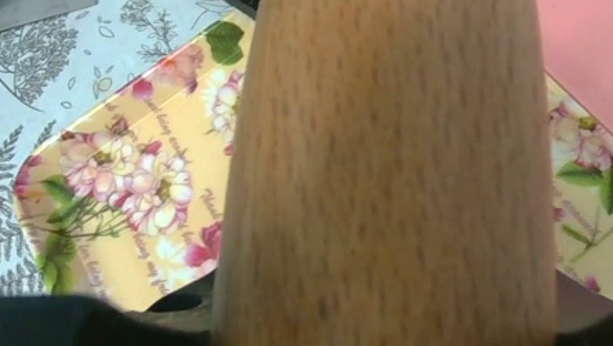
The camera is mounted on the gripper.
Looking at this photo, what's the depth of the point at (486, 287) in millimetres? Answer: 53mm
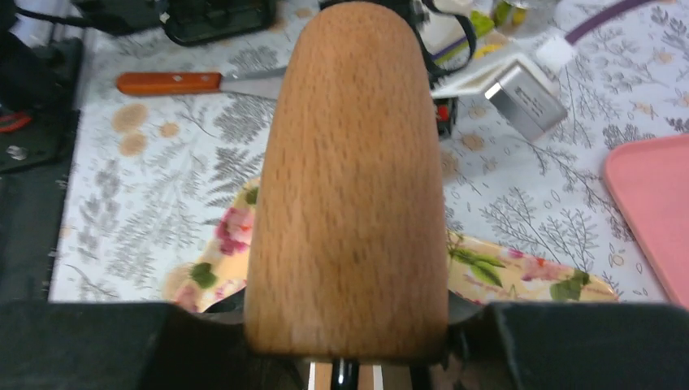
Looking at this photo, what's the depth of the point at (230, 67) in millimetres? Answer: 403mm
